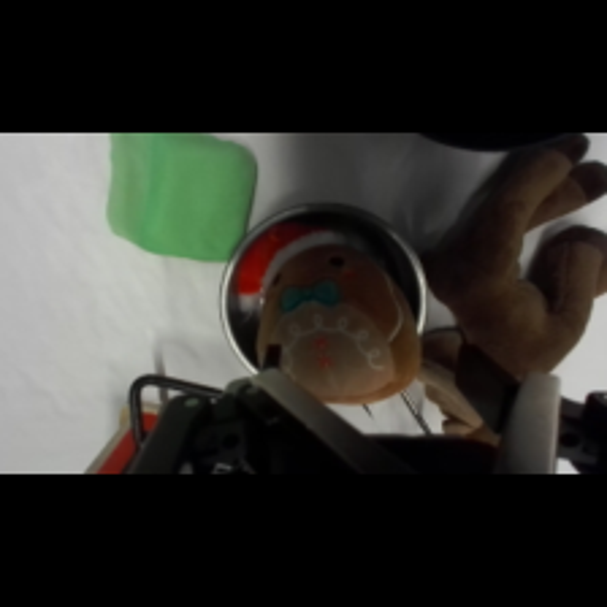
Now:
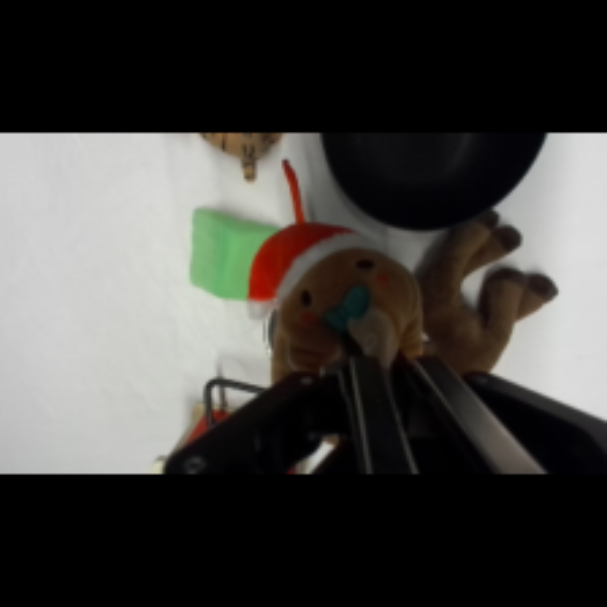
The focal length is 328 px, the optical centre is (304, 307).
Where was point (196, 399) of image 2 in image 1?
[124, 401]
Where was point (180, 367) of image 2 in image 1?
[102, 354]
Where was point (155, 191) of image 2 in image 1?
out of view
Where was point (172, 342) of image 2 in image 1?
[88, 319]
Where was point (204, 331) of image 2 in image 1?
[136, 305]
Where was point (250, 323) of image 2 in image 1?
[202, 292]
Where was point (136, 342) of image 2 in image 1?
[34, 318]
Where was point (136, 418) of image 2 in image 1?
[43, 423]
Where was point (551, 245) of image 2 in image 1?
out of view
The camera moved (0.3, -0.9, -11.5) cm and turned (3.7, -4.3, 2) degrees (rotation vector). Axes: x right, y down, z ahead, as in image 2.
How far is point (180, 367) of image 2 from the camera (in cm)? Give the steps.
Match in image 1: (102, 354)
Lens distortion: small
Without the rotation = (102, 354) rotated by (-3.7, 4.3, -2) degrees = (134, 380)
Disparity in x = 134 − 180 = -46 px
Pixels from centre = 134 − 304 = -170 px
Depth = (focal length × move right − pixels from centre × move ahead) ÷ disparity = (328 × 0.3 − (-170) × (-11.5)) ÷ (-46) = (98.4 − 1955) ÷ (-46) = -1856.6 ÷ (-46) = 40.4 cm
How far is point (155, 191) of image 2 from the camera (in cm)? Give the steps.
Match in image 1: out of view, so can't triangulate
Depth ≈ 34.9 cm
